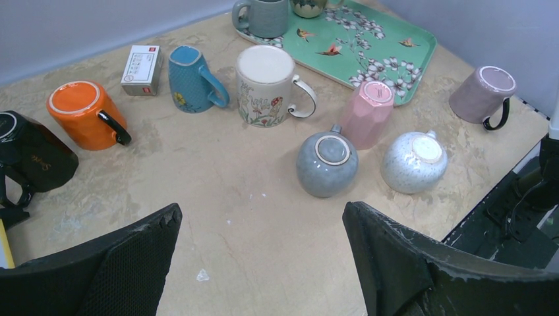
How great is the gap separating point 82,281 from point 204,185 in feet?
1.305

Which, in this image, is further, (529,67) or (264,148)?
(529,67)

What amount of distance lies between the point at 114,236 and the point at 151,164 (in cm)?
41.2

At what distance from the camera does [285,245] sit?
0.428m

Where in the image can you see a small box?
(142, 60)

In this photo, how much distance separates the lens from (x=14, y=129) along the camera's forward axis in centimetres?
36.0

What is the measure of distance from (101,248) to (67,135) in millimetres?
521

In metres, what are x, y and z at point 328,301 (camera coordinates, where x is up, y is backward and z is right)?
(-0.197, -0.393, 0.063)

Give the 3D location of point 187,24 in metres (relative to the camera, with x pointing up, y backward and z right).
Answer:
(0.338, -0.699, -0.239)

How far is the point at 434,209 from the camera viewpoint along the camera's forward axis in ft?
1.581

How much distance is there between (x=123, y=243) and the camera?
3.72 inches

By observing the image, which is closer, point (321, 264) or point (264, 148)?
point (321, 264)

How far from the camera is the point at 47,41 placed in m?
0.553

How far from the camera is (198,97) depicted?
0.515 m

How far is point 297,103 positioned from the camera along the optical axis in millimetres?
578

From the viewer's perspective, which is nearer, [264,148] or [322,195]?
[322,195]

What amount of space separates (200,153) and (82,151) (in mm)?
199

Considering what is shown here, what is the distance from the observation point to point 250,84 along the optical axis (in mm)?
453
